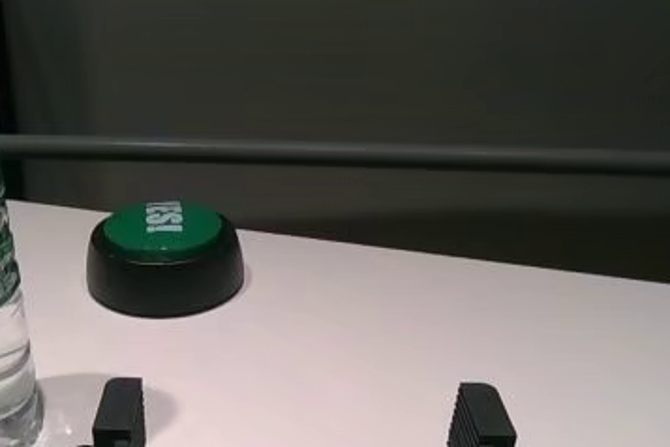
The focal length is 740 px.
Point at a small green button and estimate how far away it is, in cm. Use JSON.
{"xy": [156, 228], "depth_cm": 38.0}
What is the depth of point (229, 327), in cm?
37.6
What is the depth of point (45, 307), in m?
0.391
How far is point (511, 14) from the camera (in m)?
0.811
